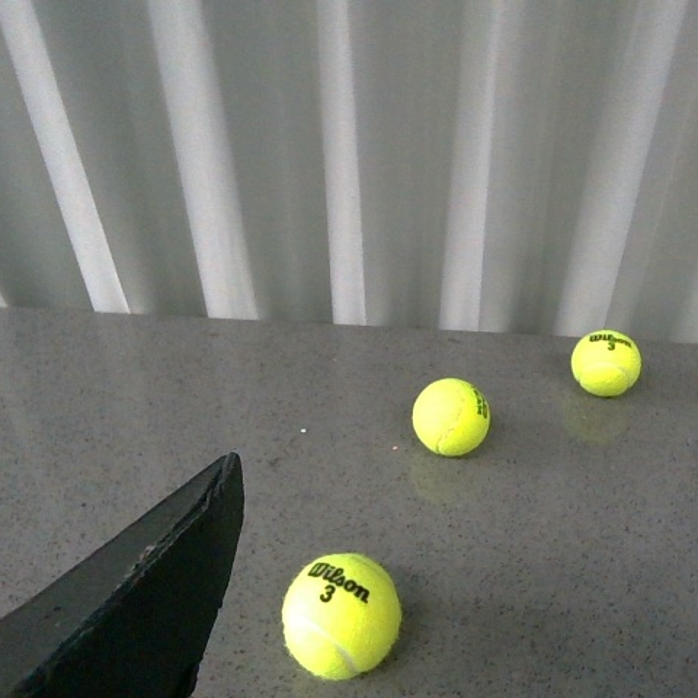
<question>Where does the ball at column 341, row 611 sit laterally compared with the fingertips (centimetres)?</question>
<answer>It comes to 5.2 cm left.</answer>
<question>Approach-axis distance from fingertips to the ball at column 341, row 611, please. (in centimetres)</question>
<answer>Approximately 12.2 cm.</answer>
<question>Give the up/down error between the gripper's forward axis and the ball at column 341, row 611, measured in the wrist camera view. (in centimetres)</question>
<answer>Moving 20.2 cm down aligns it.</answer>
